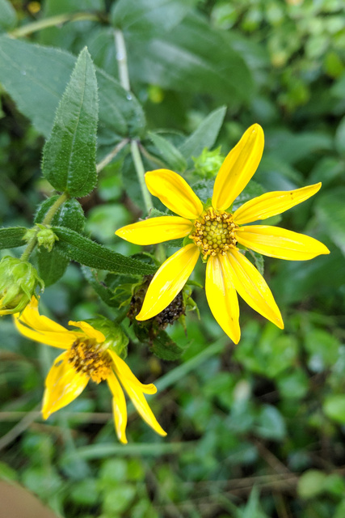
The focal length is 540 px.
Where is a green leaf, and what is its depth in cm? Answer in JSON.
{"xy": [74, 134], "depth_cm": 13.9}
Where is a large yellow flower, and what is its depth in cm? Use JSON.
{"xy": [222, 237], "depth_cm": 14.6}
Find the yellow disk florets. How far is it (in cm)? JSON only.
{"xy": [215, 232], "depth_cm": 14.5}
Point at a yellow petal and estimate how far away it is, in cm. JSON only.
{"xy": [279, 243], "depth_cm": 13.8}
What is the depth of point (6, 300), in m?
0.127
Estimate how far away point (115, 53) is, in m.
0.213
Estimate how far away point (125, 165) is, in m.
0.185
